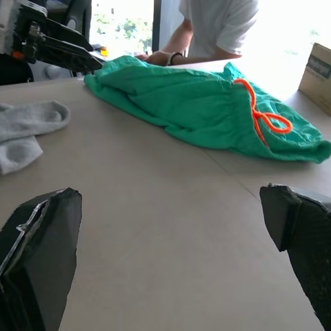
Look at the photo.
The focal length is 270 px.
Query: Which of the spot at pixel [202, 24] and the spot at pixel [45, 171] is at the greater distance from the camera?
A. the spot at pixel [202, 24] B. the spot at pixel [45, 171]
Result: A
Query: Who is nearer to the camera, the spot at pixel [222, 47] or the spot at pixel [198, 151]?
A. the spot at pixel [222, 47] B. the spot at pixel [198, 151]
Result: B
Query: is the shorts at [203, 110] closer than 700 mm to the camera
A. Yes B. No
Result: A
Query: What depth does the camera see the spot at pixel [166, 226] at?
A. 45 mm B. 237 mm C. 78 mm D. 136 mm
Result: B
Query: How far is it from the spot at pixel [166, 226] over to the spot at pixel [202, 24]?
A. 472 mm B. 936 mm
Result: B
